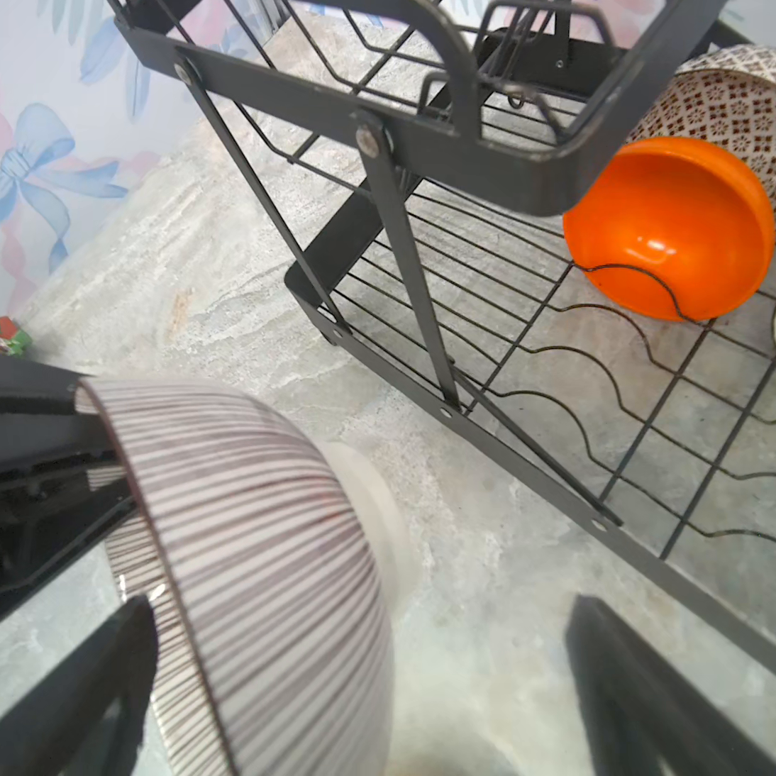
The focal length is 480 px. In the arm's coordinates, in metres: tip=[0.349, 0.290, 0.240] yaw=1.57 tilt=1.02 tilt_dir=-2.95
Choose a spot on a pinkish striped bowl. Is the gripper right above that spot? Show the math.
Pinkish striped bowl: pixel (257, 550)
Going straight down, the gripper lands at: (357, 623)
Offset right in the picture ~ -0.007 m
Offset up in the picture ~ 0.009 m
Picture right, in the arm's axes = (cos(yaw), sin(yaw)) = (cos(1.57), sin(1.57)) = (0.001, 1.000)
Picture up, in the arm's axes = (-sin(yaw), cos(yaw)) = (-1.000, 0.001)
Move = offset right * picture right + offset up * picture up = -0.007 * (0.001, 1.000) + 0.009 * (-1.000, 0.001) = (-0.009, -0.007) m
New position = tip + move = (0.349, 0.290) + (-0.009, -0.007) = (0.340, 0.283) m
Distance to move = sqrt((-0.009)**2 + (-0.007)**2) = 0.011 m
Lined up (within 0.02 m)? 0.011 < 0.02, so yes
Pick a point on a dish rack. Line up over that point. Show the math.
Dish rack: pixel (454, 140)
Going straight down, the gripper lands at: (357, 623)
Offset right in the picture ~ 0.031 m
Offset up in the picture ~ 0.091 m
Picture right, in the arm's axes = (cos(yaw), sin(yaw)) = (cos(1.57), sin(1.57)) = (0.001, 1.000)
Picture up, in the arm's axes = (-sin(yaw), cos(yaw)) = (-1.000, 0.001)
Move = offset right * picture right + offset up * picture up = 0.031 * (0.001, 1.000) + 0.091 * (-1.000, 0.001) = (-0.091, 0.031) m
New position = tip + move = (0.349, 0.290) + (-0.091, 0.031) = (0.258, 0.321) m
Distance to move = sqrt((-0.091)**2 + 0.031**2) = 0.096 m
Lined up already (within 0.02 m)? 0.096 >= 0.02, so no
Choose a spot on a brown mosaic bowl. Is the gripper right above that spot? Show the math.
Brown mosaic bowl: pixel (751, 116)
Going straight down, the gripper lands at: (357, 623)
Offset right in the picture ~ 0.184 m
Offset up in the picture ~ 0.220 m
Picture right, in the arm's axes = (cos(yaw), sin(yaw)) = (cos(1.57), sin(1.57)) = (0.001, 1.000)
Picture up, in the arm's axes = (-sin(yaw), cos(yaw)) = (-1.000, 0.001)
Move = offset right * picture right + offset up * picture up = 0.184 * (0.001, 1.000) + 0.220 * (-1.000, 0.001) = (-0.220, 0.184) m
New position = tip + move = (0.349, 0.290) + (-0.220, 0.184) = (0.129, 0.474) m
Distance to move = sqrt((-0.220)**2 + 0.184**2) = 0.287 m
Lined up (within 0.02 m)? 0.287 >= 0.02, so no
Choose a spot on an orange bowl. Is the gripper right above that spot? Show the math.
Orange bowl: pixel (667, 250)
Going straight down, the gripper lands at: (357, 623)
Offset right in the picture ~ 0.153 m
Offset up in the picture ~ 0.199 m
Picture right, in the arm's axes = (cos(yaw), sin(yaw)) = (cos(1.57), sin(1.57)) = (0.001, 1.000)
Picture up, in the arm's axes = (-sin(yaw), cos(yaw)) = (-1.000, 0.001)
Move = offset right * picture right + offset up * picture up = 0.153 * (0.001, 1.000) + 0.199 * (-1.000, 0.001) = (-0.199, 0.153) m
New position = tip + move = (0.349, 0.290) + (-0.199, 0.153) = (0.150, 0.443) m
Distance to move = sqrt((-0.199)**2 + 0.153**2) = 0.251 m
Lined up (within 0.02 m)? 0.251 >= 0.02, so no
